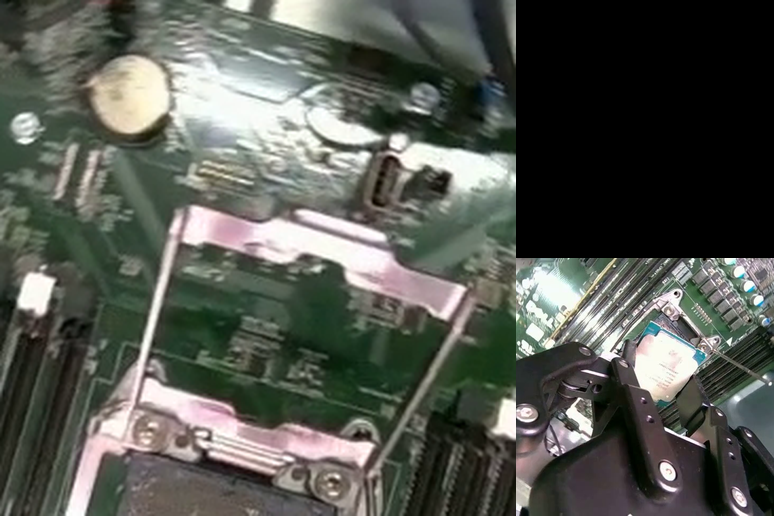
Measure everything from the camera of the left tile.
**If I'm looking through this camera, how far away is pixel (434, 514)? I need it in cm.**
20.8

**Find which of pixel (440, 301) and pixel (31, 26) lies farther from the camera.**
pixel (31, 26)

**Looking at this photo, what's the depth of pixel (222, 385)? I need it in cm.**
21.0

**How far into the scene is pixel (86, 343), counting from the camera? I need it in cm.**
20.3

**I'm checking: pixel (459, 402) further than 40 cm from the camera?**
Nope.

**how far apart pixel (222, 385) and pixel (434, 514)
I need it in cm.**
6.2

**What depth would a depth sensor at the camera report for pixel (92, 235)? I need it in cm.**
21.1

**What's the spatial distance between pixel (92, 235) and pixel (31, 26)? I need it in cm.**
5.6

